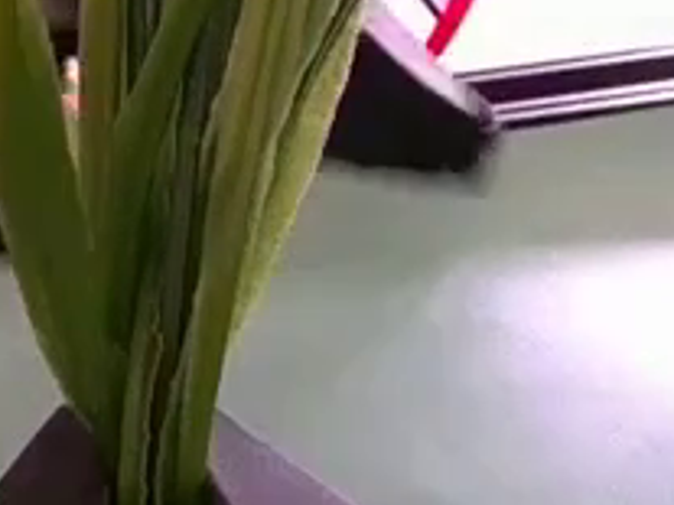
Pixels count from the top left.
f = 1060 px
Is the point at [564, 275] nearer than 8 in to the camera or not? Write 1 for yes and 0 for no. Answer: 0
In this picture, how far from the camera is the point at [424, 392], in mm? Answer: 441 mm
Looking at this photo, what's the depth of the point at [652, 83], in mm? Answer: 659 mm
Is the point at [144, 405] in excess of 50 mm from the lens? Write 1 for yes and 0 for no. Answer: 1
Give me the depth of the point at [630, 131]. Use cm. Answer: 62.1 cm
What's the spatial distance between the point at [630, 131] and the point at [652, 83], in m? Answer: 0.053 m
